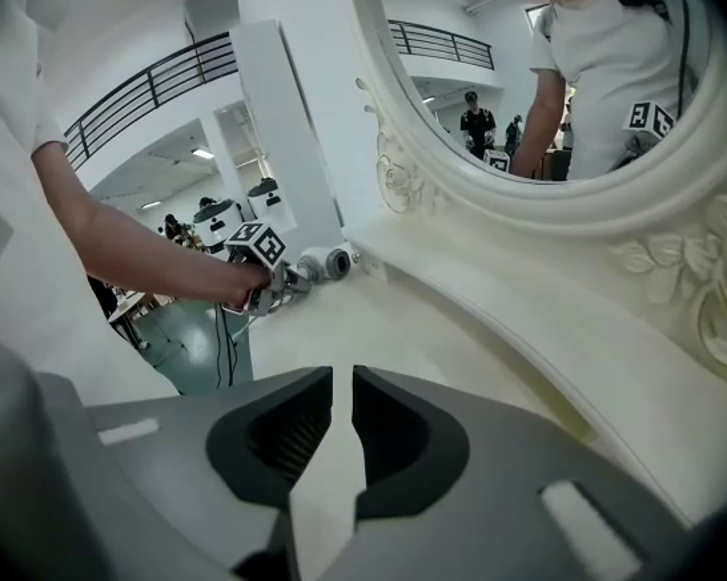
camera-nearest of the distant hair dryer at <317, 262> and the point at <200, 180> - the distant hair dryer at <317, 262>
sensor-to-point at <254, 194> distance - 1992 millimetres
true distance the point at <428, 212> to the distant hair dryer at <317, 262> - 266 millimetres
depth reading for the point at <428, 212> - 361 millimetres
